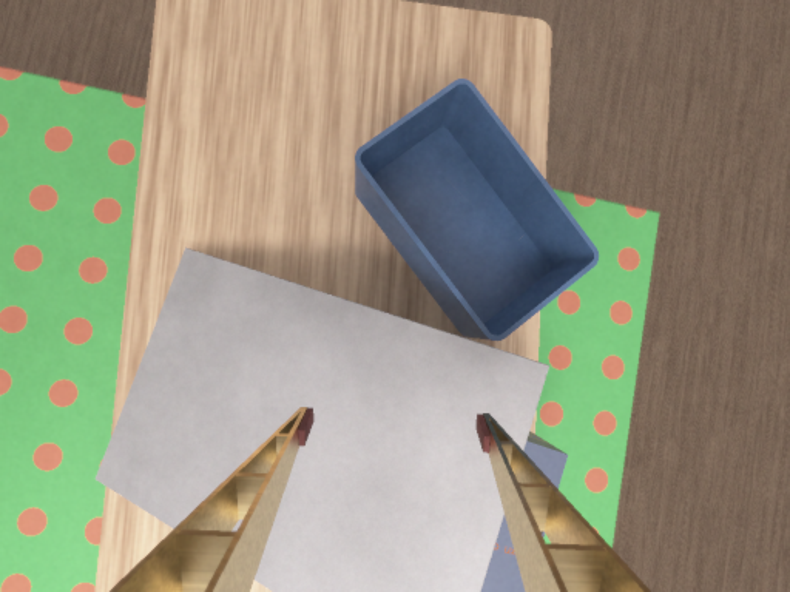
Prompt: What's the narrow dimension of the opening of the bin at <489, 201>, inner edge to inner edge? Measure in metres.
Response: 0.08 m

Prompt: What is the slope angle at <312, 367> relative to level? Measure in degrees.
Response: 24 degrees

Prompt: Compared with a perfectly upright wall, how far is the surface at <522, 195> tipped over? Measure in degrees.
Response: 0 degrees

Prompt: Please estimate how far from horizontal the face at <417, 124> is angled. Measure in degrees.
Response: 90 degrees

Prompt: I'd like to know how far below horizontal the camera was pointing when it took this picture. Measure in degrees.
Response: 84 degrees

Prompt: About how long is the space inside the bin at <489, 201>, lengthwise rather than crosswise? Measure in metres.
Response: 0.13 m

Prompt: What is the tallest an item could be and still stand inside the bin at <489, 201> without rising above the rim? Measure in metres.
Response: 0.06 m

